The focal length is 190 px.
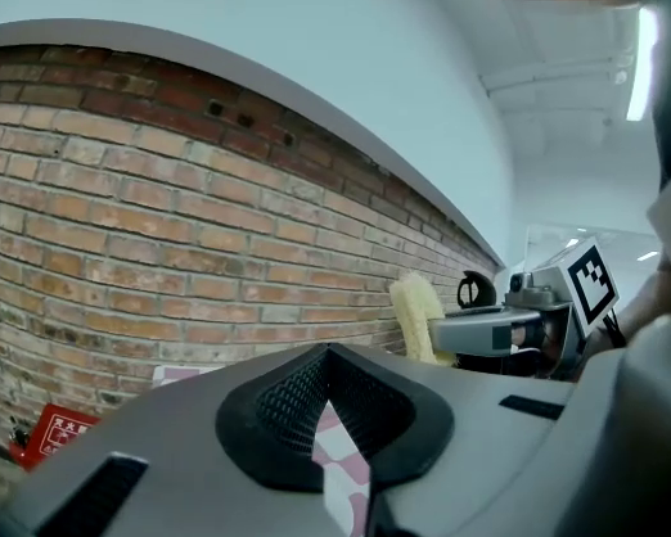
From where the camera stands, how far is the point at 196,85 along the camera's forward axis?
26.1cm

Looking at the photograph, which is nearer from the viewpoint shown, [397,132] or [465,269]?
[397,132]

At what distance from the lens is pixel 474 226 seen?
96.7 centimetres

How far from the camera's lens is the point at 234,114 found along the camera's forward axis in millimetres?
337

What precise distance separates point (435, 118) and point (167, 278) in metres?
0.990

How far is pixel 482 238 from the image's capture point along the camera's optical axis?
3.782 feet

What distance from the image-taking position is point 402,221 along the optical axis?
2.519 ft

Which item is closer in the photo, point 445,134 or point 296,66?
point 296,66

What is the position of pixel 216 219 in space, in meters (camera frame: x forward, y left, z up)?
(0.380, 0.266, 0.107)

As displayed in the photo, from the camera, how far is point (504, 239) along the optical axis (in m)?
1.751

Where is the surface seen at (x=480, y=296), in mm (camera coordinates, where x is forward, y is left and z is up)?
(677, -569, -121)

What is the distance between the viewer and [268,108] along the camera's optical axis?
0.375 m

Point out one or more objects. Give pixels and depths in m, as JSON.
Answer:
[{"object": "scrubber", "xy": [422, 317], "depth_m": 0.156}]

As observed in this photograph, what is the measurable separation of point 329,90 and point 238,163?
267 mm

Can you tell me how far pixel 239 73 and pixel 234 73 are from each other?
0.044 feet

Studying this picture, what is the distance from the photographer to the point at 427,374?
0.249ft

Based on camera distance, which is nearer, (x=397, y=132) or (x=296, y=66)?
(x=296, y=66)

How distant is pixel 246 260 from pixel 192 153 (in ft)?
0.908
